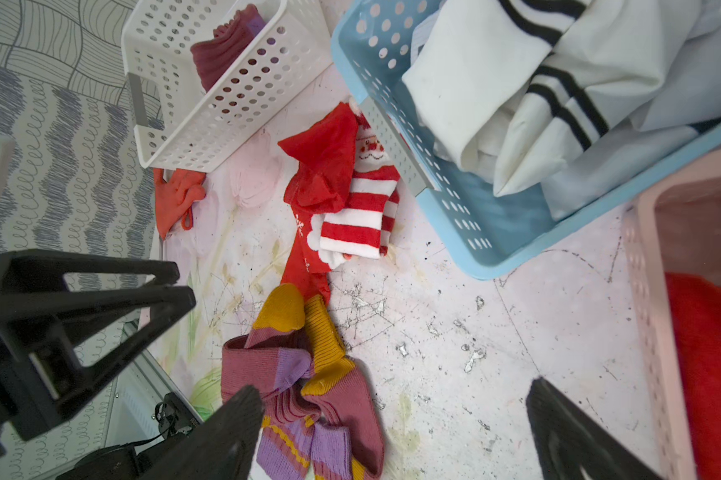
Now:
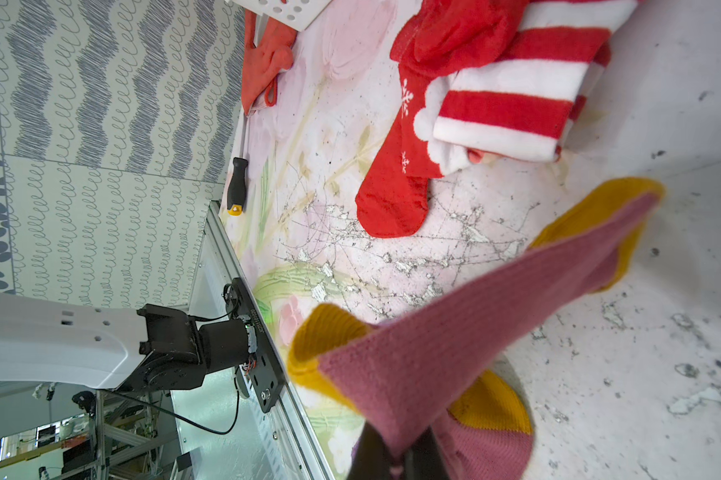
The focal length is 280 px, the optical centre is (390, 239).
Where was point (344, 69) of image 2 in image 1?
[252, 200]
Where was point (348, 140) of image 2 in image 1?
[263, 251]
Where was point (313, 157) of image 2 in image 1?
[235, 267]
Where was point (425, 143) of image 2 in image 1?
[316, 251]
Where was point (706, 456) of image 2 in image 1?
[482, 388]
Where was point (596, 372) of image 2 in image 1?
[434, 364]
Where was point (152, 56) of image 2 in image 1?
[54, 206]
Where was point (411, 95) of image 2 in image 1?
[302, 224]
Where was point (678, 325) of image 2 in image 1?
[456, 326]
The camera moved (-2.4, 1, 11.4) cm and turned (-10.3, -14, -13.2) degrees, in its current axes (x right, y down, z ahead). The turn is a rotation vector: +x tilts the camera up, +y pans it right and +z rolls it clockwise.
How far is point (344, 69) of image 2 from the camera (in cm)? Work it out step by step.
Match in image 1: (252, 200)
Lens distortion: small, but non-square pixels can throw off triangulation
Depth by eye ~ 28.7 cm
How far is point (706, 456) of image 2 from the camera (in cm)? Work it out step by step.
Match in image 1: (482, 388)
Lens distortion: small, but non-square pixels can throw off triangulation
Depth by eye ~ 12.0 cm
